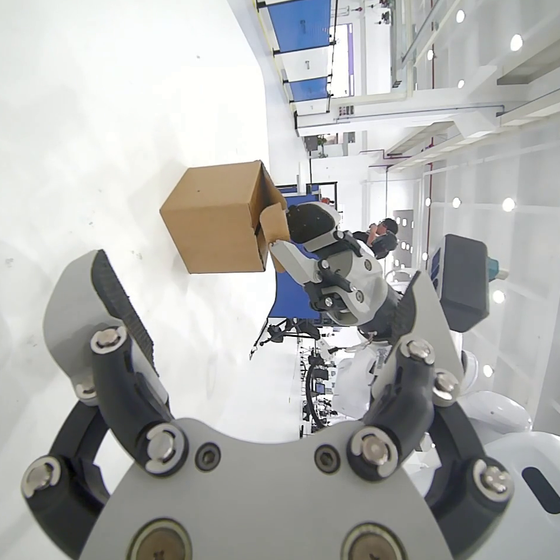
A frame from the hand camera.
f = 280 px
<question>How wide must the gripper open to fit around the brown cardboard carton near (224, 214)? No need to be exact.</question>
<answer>105 millimeters</answer>
